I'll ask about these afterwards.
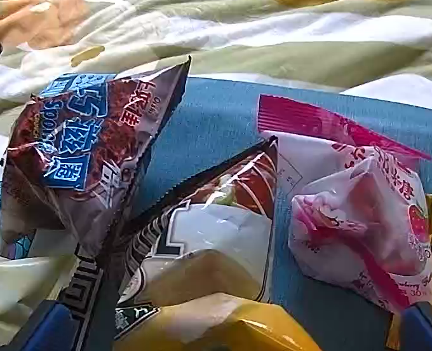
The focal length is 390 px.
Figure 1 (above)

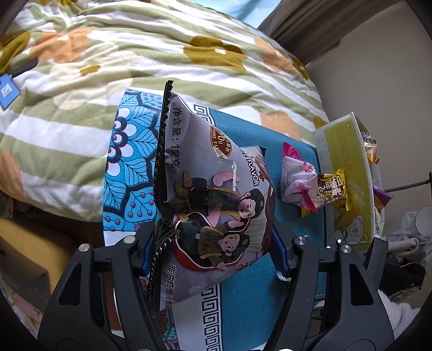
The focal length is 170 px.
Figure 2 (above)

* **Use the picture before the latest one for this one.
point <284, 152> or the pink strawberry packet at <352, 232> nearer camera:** the pink strawberry packet at <352, 232>
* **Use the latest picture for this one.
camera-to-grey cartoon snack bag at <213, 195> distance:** 3.1 inches
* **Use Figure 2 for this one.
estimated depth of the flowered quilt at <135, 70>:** 13.8 inches
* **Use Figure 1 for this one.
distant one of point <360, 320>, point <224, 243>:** point <360, 320>
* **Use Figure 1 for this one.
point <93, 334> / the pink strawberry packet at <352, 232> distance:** 5.7 inches
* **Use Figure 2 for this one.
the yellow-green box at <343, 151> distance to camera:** 10.3 inches
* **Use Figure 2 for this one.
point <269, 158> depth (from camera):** 9.7 inches
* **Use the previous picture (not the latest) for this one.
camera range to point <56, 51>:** 24.4 inches
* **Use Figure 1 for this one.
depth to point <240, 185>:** 5.5 inches
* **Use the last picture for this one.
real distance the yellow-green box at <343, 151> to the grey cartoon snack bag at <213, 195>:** 12.5 inches
